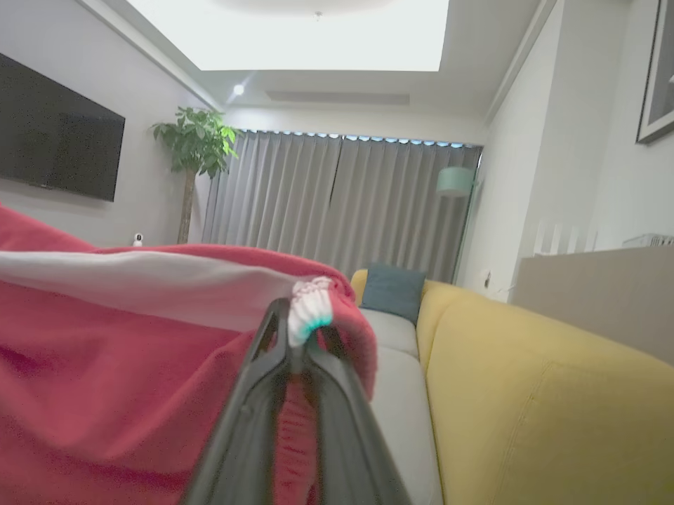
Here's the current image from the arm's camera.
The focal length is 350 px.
depth offset the plant located at (195, 140) relative to the wall television located at (34, 134):
4.2 feet
the surface at (643, 260) z-depth:
2.8 feet
closer: the surface at (606, 397) or the surface at (57, 177):
The surface at (606, 397)
depth reading for the surface at (295, 158):
13.6 feet
distance from camera to the surface at (227, 238):
13.5 feet
